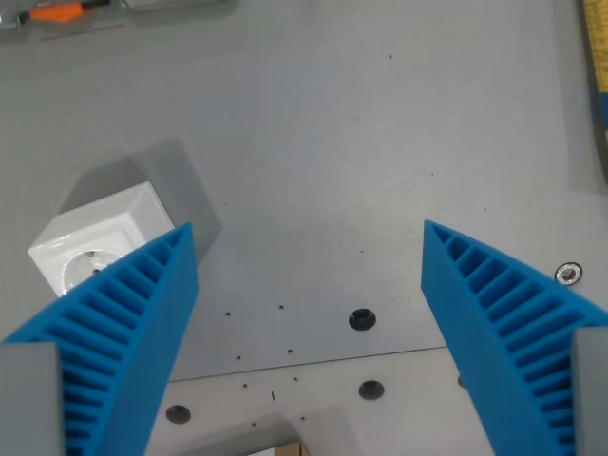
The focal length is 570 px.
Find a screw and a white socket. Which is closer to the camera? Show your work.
Screw: at (567, 274), depth: about 37.4 cm
White socket: at (100, 233), depth: about 30.4 cm
Depths: 30.4 < 37.4
Closer to the camera: white socket
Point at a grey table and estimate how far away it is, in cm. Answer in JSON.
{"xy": [313, 142], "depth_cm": 33.3}
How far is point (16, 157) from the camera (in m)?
0.334
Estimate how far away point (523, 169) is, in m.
0.342
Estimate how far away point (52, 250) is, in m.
0.308
